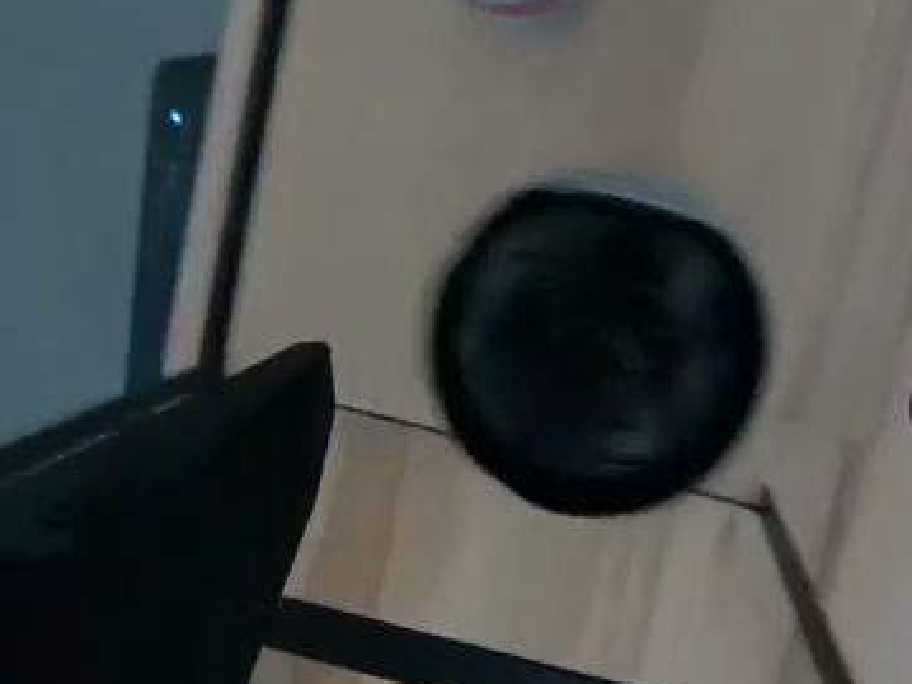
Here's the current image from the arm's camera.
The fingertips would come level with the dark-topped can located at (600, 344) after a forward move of 0.02 m.
